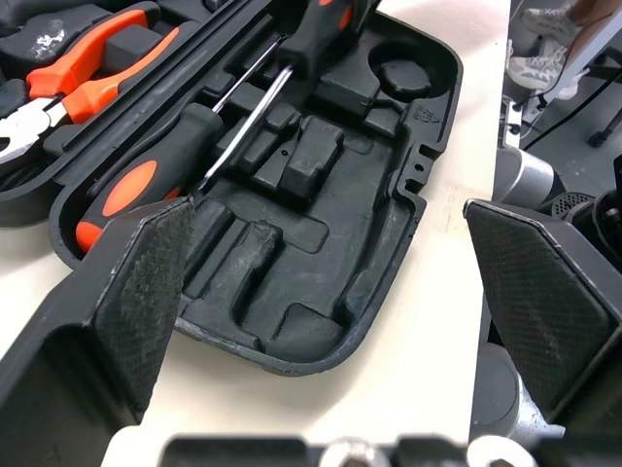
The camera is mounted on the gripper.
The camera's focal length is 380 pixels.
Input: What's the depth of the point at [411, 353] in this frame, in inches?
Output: 7.4 in from the camera.
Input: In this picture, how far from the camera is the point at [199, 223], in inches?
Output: Estimated at 7.2 in.
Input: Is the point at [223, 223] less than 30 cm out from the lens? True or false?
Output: true
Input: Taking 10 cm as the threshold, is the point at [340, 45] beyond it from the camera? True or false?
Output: true
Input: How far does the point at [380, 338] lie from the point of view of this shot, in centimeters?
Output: Somewhere near 19.0 cm.
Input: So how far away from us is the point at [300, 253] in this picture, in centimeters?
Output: It's about 19.3 cm away.
